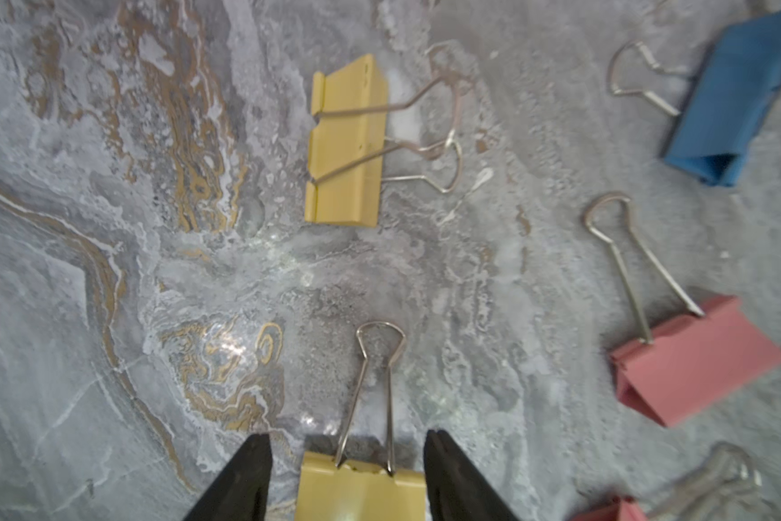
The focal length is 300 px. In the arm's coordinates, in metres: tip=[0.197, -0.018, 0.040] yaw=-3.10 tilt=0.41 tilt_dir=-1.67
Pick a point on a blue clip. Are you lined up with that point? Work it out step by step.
Blue clip: pixel (706, 149)
Spot straight below the gripper: (343, 398)
Gap right in the picture ≈ 0.133 m
Gap up in the picture ≈ 0.090 m
Picture right, in the arm's axes = (cos(yaw), sin(yaw)) = (cos(-3.10), sin(-3.10)) = (-0.999, -0.042)
Picture up, in the arm's axes = (-sin(yaw), cos(yaw)) = (0.042, -0.999)
Move = gap right × picture right + gap up × picture up = 0.133 × (-0.999, -0.042) + 0.090 × (0.042, -0.999) = (-0.129, -0.095) m
Target = tip + move = (0.197, -0.018) + (-0.129, -0.095) = (0.068, -0.113) m
Length of the move = √((-0.129)² + (-0.095)²) = 0.160 m
Lined up (within 0.02 m)? 0.160 ≥ 0.02, so no
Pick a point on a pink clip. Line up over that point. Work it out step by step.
Pink clip: pixel (679, 372)
Spot straight below the gripper: (343, 398)
Gap right in the picture ≈ 0.125 m
Gap up in the picture ≈ 0.013 m
Picture right, in the arm's axes = (cos(yaw), sin(yaw)) = (cos(-3.10), sin(-3.10)) = (-0.999, -0.042)
Picture up, in the arm's axes = (-sin(yaw), cos(yaw)) = (0.042, -0.999)
Move = gap right × picture right + gap up × picture up = 0.125 × (-0.999, -0.042) + 0.013 × (0.042, -0.999) = (-0.124, -0.018) m
Target = tip + move = (0.197, -0.018) + (-0.124, -0.018) = (0.073, -0.036) m
Length of the move = √((-0.124)² + (-0.018)²) = 0.125 m
Lined up before moving (within 0.02 m)? 0.125 ≥ 0.02, so no
